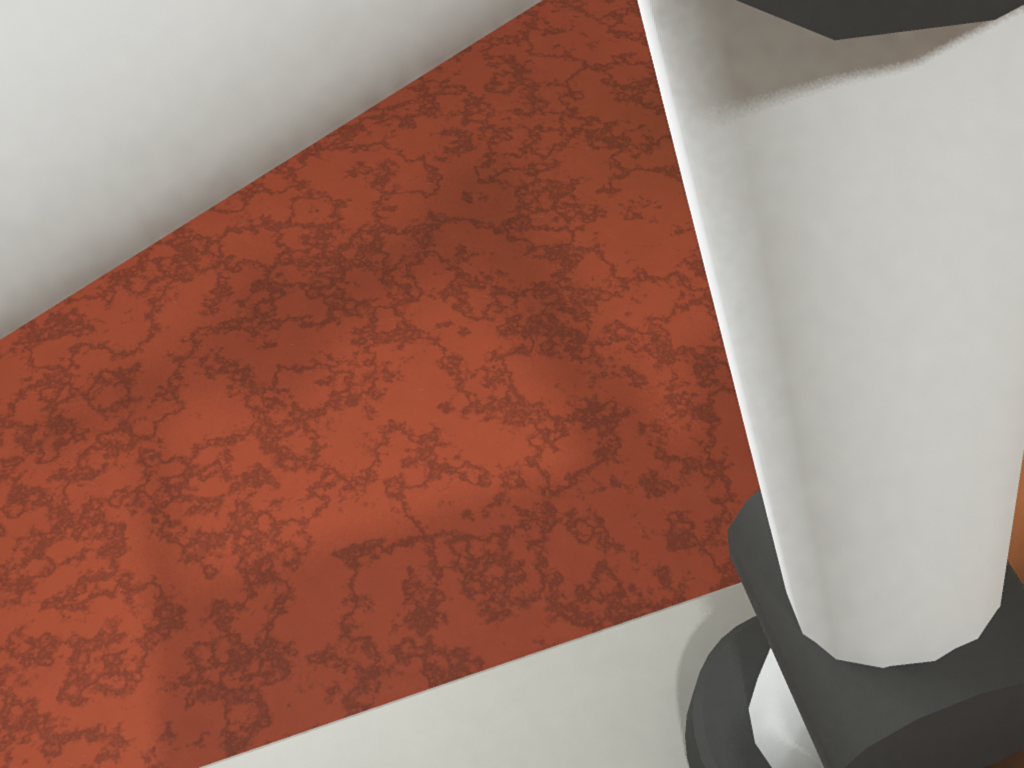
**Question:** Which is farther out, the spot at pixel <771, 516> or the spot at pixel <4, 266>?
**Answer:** the spot at pixel <771, 516>

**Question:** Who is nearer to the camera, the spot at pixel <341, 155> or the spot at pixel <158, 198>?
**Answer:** the spot at pixel <158, 198>

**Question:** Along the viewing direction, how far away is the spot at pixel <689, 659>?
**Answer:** 518 mm

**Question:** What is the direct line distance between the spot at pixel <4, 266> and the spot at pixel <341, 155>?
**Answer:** 1749 mm

